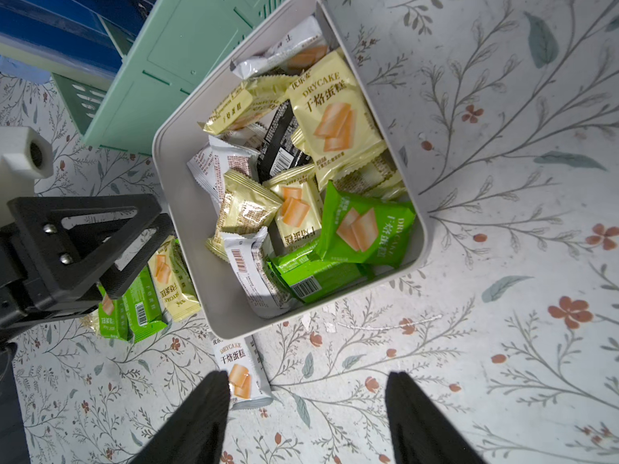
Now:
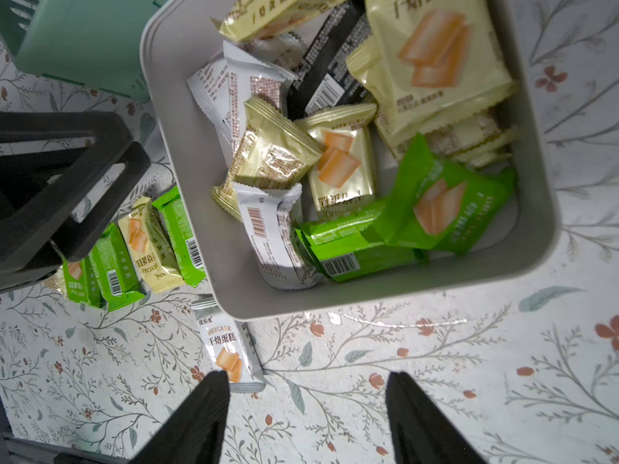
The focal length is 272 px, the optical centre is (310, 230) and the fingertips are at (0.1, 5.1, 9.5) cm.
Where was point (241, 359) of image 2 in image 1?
[250, 375]
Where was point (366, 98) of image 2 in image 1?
[311, 160]
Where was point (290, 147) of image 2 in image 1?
[257, 201]
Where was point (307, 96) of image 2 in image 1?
[269, 164]
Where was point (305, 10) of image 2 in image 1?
[259, 110]
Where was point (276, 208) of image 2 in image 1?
[251, 246]
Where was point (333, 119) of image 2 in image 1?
[288, 177]
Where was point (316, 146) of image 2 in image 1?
[278, 198]
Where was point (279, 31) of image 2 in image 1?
[248, 123]
